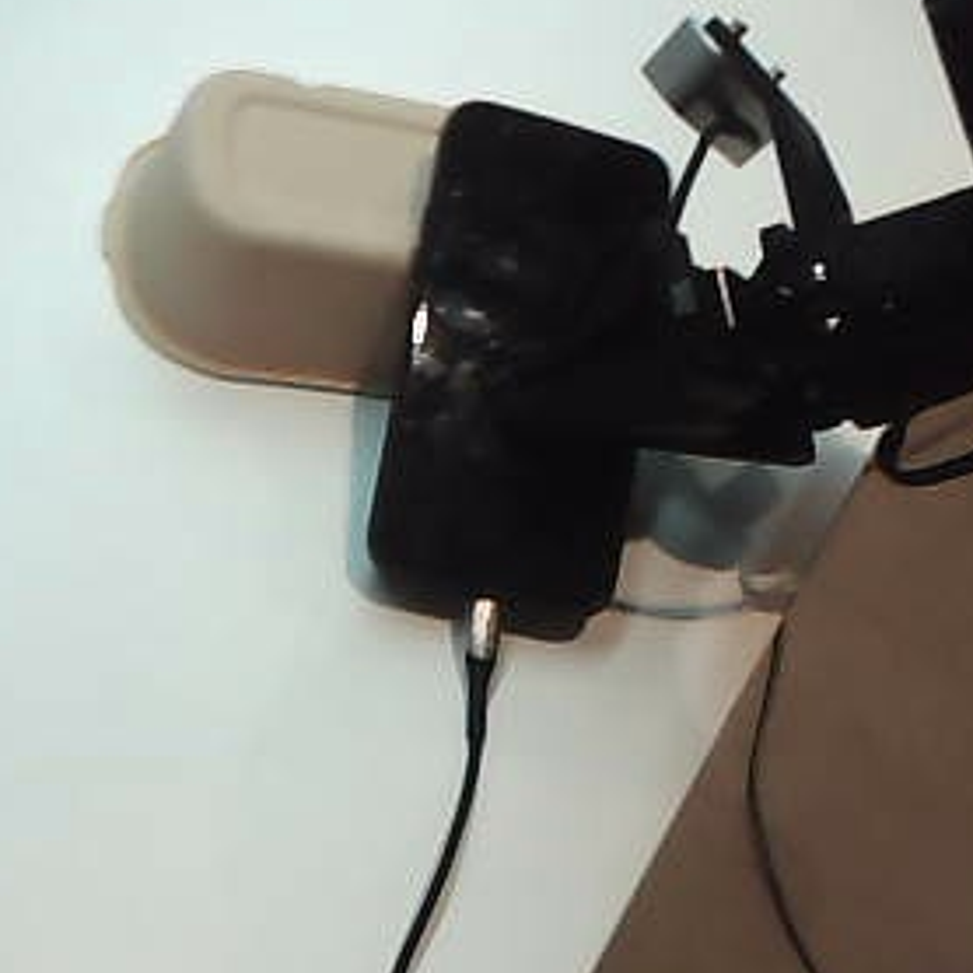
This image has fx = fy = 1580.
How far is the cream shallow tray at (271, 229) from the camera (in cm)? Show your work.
True size ~ 10.4 cm
Edge pixels: (233, 378), (292, 83)
Size in the image = sqrt((292 - 233)**2 + (378 - 83)**2) = 301 px
Distance from the camera = focal length * true size / size in the image = 1580 * 10.4 / 301 = 54.6 cm
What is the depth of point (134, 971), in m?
0.41
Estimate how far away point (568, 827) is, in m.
0.48
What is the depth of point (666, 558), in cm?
54.7
